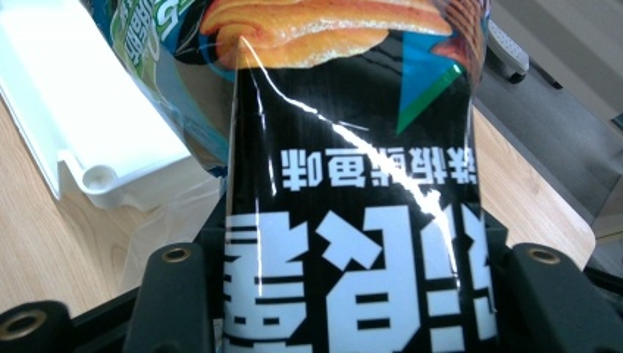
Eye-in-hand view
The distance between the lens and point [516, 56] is 160.5 cm.
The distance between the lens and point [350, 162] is 6.3 cm.
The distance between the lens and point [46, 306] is 6.0 cm.
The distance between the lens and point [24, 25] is 29.5 cm.
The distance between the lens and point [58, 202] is 23.9 cm.
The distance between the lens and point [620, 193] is 145.8 cm.
